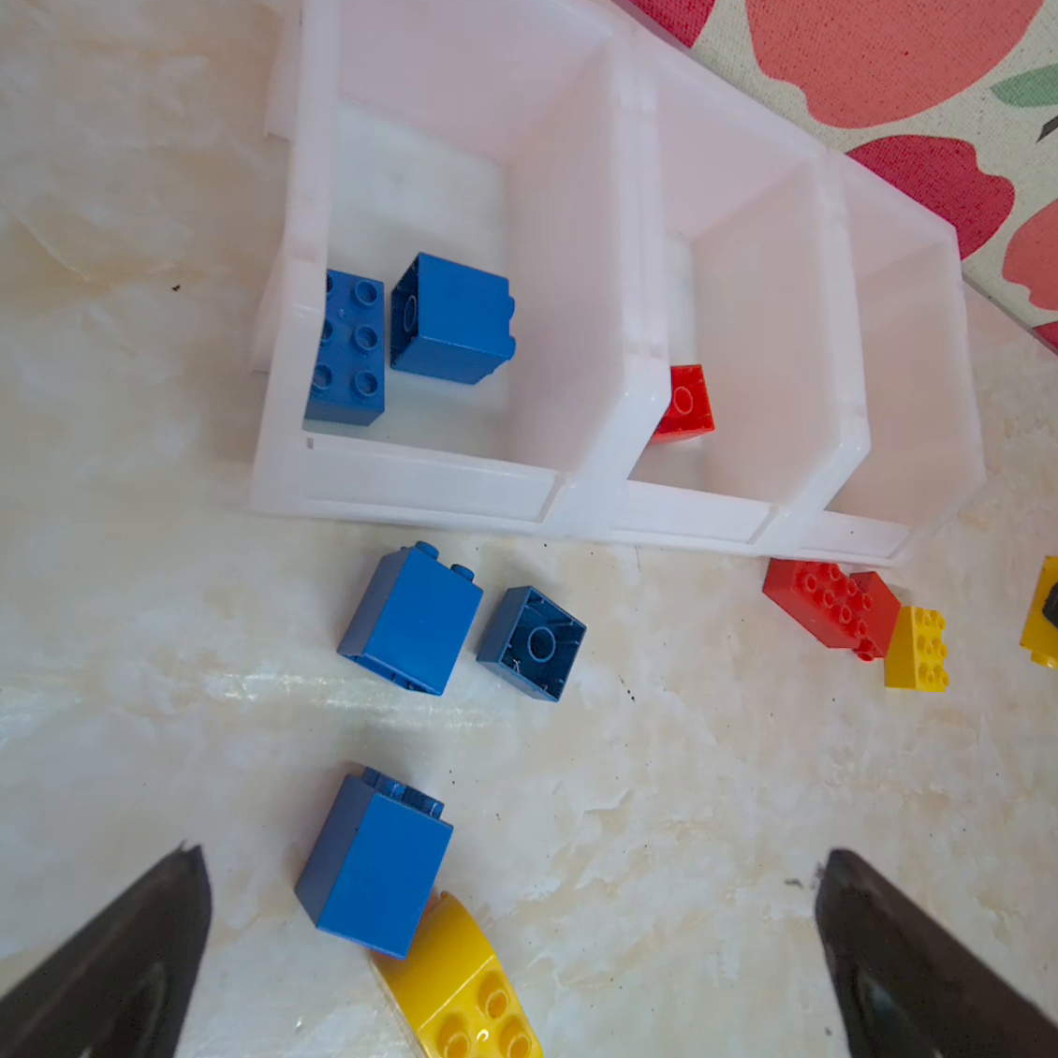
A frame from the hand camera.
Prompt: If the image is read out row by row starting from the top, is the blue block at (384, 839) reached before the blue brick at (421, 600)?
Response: no

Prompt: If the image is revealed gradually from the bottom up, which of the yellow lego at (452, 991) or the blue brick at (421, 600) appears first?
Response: the yellow lego

